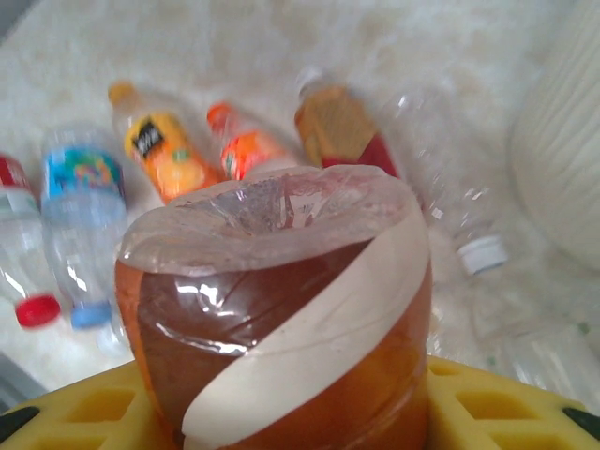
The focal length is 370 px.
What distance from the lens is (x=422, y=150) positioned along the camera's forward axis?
0.991ft

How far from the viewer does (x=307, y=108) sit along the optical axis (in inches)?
12.69

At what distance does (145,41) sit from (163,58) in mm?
44

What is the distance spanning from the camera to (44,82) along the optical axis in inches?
18.76

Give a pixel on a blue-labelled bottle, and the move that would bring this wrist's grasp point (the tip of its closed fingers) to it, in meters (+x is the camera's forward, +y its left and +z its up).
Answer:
(80, 178), offset (0.239, 0.201, 0.081)

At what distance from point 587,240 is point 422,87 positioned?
8.17 inches

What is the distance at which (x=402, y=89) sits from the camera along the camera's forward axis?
1.252ft

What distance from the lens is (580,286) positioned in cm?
29.4

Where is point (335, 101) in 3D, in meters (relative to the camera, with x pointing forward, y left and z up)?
(0.315, -0.030, 0.109)

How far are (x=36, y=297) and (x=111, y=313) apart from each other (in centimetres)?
7.3

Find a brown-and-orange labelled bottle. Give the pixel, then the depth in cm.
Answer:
(281, 309), 5.0 cm

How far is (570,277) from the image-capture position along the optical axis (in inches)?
11.71

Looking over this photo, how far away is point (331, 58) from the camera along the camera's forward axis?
41.1cm

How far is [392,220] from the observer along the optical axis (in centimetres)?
6.1

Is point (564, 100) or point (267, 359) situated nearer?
point (267, 359)

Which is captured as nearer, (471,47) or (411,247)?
(411,247)

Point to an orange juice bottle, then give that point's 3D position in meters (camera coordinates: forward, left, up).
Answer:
(159, 155), at (0.333, 0.127, 0.067)

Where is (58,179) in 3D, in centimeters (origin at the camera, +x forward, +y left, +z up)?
(33.0, 21.8, 4.5)

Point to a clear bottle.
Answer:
[441,187]

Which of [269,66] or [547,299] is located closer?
[547,299]

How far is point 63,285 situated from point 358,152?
28.2cm
